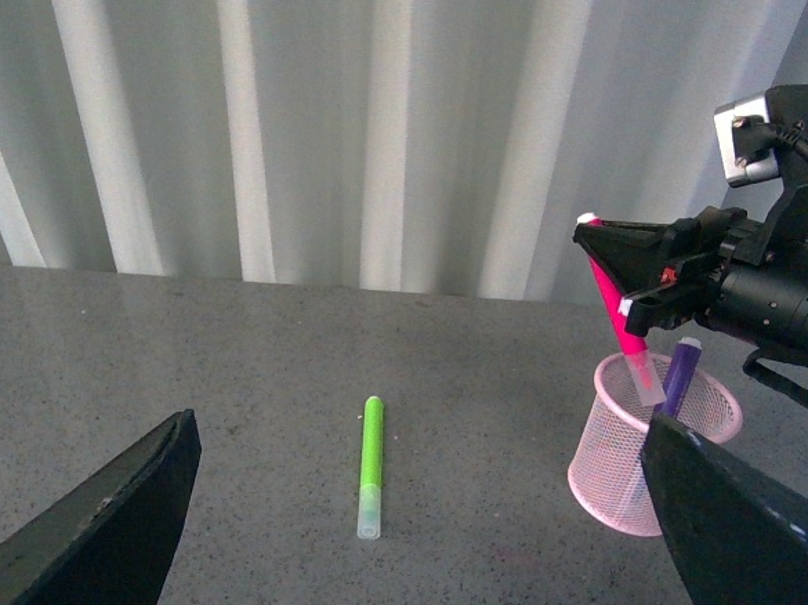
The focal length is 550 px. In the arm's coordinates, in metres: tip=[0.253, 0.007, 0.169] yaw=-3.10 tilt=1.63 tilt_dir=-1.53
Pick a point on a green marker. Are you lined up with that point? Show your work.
Green marker: pixel (373, 415)
Spot straight below the gripper: below the image
Error right in the image ≈ 0.004 m
Error up in the image ≈ 0.296 m
Image right, in the arm's axes = (cos(yaw), sin(yaw)) = (cos(-3.10), sin(-3.10)) = (-0.999, -0.042)
Image up, in the arm's axes = (-sin(yaw), cos(yaw)) = (0.042, -0.999)
Move = error right * image right + error up * image up = 0.004 * (-0.999, -0.042) + 0.296 * (0.042, -0.999) = (0.008, -0.296) m
Goal = tip + move = (0.253, 0.007) + (0.008, -0.296) = (0.261, -0.289) m
Distance to move = sqrt(0.008^2 + (-0.296)^2) = 0.296 m
Lined up (within 0.02 m)? 0.296 >= 0.02, so no
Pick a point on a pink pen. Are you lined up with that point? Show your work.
Pink pen: pixel (634, 346)
Spot straight below the gripper: below the image
Error right in the image ≈ 0.156 m
Error up in the image ≈ 0.206 m
Image right, in the arm's axes = (cos(yaw), sin(yaw)) = (cos(-3.10), sin(-3.10)) = (-0.999, -0.042)
Image up, in the arm's axes = (-sin(yaw), cos(yaw)) = (0.042, -0.999)
Move = error right * image right + error up * image up = 0.156 * (-0.999, -0.042) + 0.206 * (0.042, -0.999) = (-0.147, -0.212) m
Goal = tip + move = (0.253, 0.007) + (-0.147, -0.212) = (0.106, -0.205) m
Distance to move = sqrt((-0.147)^2 + (-0.212)^2) = 0.258 m
Lined up (within 0.02 m)? 0.258 >= 0.02, so no
